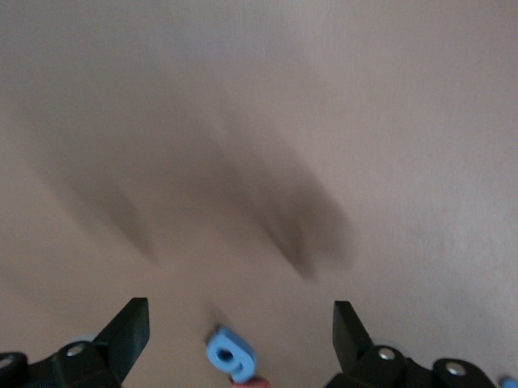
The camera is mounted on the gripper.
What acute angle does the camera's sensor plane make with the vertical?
73°
